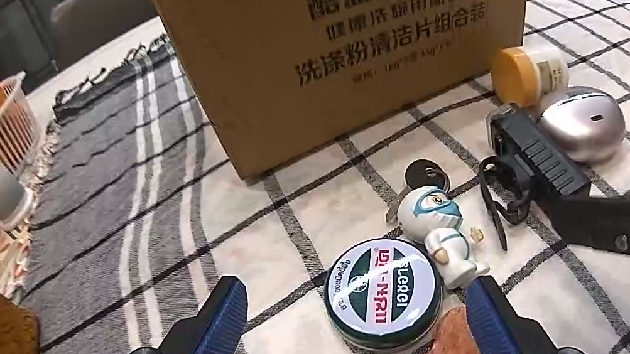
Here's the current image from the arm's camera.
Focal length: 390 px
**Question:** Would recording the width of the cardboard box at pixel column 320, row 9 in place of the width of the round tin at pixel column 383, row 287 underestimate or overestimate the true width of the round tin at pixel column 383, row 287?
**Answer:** overestimate

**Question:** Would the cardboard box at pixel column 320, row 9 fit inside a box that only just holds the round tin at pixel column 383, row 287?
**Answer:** no

